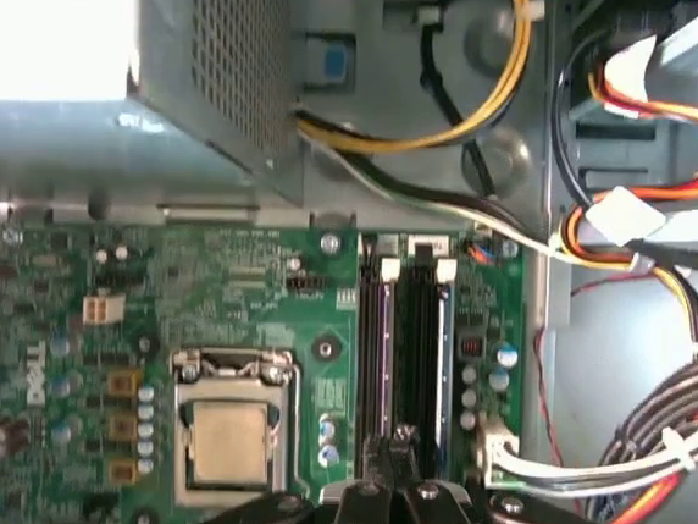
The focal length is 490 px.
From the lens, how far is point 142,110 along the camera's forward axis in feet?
0.206

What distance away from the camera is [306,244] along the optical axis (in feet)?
0.656

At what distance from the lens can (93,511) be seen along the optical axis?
0.202 metres

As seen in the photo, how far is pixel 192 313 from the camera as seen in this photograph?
0.202 m

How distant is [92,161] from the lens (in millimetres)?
106

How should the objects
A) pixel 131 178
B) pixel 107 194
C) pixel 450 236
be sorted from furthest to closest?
pixel 450 236 > pixel 107 194 > pixel 131 178

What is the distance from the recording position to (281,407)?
7.71 inches

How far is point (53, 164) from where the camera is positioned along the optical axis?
0.358 feet

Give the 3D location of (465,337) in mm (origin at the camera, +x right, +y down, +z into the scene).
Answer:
(47, 30, 193)

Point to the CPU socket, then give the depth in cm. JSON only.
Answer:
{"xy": [232, 422], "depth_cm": 19.6}

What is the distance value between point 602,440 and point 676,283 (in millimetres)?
88

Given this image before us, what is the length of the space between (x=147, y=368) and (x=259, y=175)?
11.7 centimetres

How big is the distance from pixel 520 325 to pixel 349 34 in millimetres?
143

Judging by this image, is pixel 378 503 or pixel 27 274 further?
pixel 27 274

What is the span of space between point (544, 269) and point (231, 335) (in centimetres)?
13.5

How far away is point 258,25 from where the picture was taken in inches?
4.73

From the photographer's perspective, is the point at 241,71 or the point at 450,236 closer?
the point at 241,71

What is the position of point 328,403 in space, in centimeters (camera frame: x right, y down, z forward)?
(-0.8, 5.9, 20.0)
